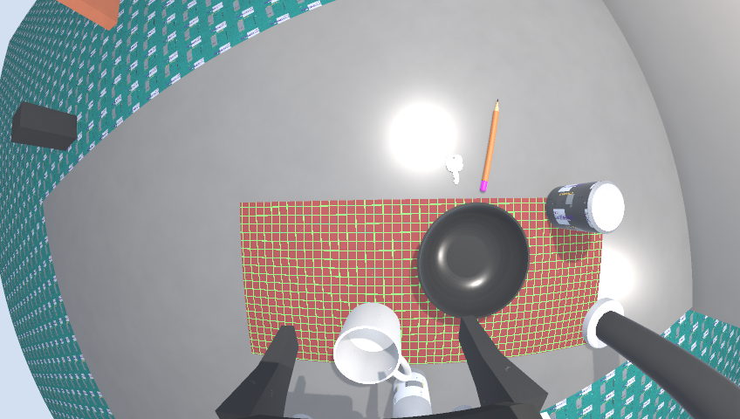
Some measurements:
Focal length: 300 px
### need to line the fingers up with the key, which way, left or right?
right

### need to line the fingers up with the bowl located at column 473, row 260, which way, left or right?
right

### need to line the fingers up with the bottle, which way, left or right?
right

### need to line the fingers up with the can, which way, left or right?
right

### need to line the fingers up with the pen, which way, left or right?
right

### need to line the fingers up with point column 483, row 77, which way, left or right?
right

### How far does the hand need to go straight ahead to be even with the pen?
322 mm

